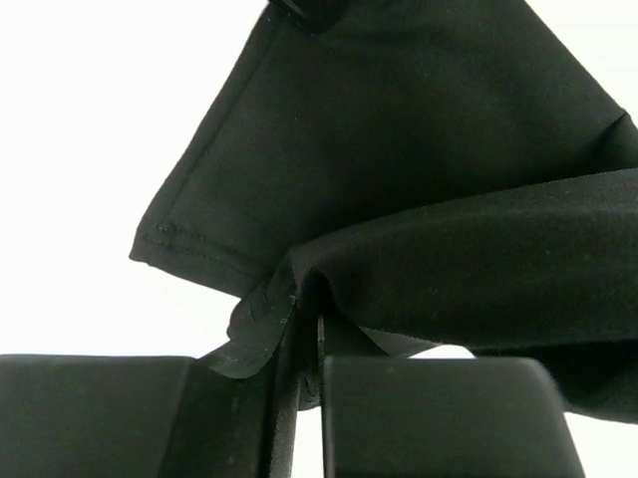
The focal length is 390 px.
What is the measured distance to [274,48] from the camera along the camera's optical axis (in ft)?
0.464

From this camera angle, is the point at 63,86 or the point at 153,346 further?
the point at 153,346

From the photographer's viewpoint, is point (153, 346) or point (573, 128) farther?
point (153, 346)

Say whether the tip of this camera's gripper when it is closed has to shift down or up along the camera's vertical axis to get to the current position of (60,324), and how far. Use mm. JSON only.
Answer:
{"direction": "down", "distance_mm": 33}

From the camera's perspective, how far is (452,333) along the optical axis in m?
0.118

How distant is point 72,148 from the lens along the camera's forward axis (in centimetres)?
16.9

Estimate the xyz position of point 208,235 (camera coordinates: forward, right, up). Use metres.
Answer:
(0.174, -0.053, 0.000)

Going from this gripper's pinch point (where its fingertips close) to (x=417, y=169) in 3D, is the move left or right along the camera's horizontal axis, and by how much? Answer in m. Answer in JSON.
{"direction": "right", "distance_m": 0.045}

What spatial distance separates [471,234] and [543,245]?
0.066 ft

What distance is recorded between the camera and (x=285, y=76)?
0.145 m

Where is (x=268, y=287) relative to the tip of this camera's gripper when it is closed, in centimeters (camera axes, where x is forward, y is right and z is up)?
(2.7, -2.1, -0.4)

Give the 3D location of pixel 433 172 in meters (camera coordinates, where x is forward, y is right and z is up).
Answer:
(0.171, 0.046, 0.028)

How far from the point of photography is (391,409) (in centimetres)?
3.1

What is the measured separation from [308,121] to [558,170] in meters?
0.116

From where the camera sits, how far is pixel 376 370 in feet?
0.109

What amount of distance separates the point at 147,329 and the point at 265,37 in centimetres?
18.2

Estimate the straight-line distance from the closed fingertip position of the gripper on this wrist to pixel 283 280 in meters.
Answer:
0.019

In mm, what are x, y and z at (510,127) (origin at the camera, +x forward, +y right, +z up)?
(165, 78, 46)

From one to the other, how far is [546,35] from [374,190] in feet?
0.293

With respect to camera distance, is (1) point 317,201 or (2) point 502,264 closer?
(2) point 502,264

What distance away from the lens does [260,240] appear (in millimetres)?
178

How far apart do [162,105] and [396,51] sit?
3.78 inches

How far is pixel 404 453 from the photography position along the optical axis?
1.15 inches

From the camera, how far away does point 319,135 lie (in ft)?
0.517

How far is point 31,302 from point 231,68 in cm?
17.9

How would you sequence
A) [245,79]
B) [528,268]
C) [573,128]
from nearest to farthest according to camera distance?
1. [528,268]
2. [245,79]
3. [573,128]

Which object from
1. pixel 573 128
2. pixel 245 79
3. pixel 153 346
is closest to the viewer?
pixel 245 79
